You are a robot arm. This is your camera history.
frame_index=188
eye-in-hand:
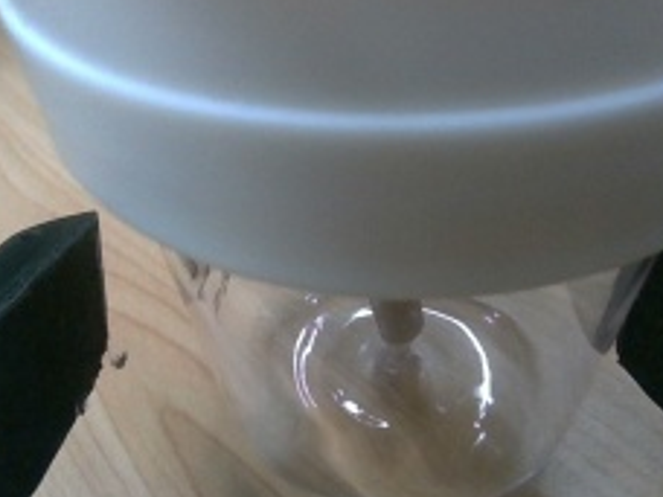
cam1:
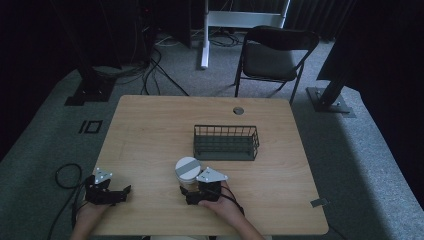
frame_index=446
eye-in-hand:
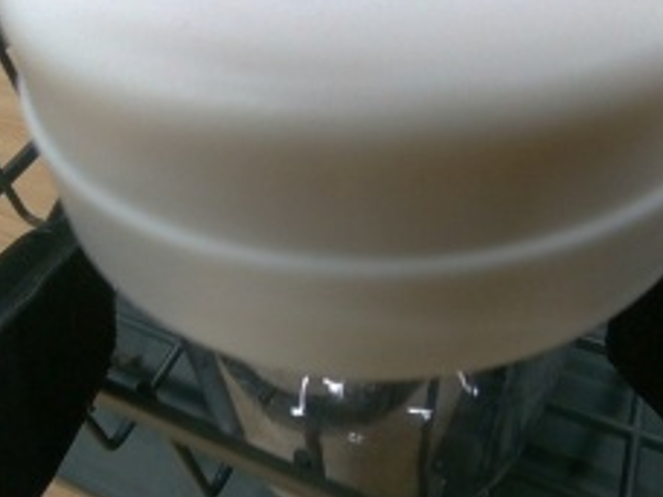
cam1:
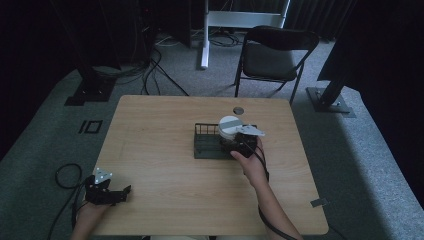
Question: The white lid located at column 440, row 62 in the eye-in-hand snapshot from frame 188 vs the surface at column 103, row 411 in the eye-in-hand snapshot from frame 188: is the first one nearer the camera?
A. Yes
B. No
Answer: A

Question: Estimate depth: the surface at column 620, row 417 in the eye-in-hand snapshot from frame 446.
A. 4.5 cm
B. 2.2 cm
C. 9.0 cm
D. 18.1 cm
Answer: D

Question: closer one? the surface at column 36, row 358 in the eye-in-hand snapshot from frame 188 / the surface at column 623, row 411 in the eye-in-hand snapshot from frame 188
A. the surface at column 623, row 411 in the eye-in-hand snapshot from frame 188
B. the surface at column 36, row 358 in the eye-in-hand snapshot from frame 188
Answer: B

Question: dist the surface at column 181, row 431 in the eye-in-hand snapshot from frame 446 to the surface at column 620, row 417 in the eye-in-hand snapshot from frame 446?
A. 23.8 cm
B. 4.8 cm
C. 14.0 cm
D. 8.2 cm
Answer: C

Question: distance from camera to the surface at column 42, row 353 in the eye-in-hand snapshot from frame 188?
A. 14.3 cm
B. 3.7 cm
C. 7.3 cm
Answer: C

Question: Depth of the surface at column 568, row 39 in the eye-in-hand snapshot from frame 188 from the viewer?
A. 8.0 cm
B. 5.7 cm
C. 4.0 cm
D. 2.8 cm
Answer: C

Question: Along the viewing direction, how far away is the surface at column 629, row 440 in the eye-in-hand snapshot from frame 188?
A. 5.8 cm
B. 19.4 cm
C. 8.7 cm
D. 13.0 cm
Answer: D

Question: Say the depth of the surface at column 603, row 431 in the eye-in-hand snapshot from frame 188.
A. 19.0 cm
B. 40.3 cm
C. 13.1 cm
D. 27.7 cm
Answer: C

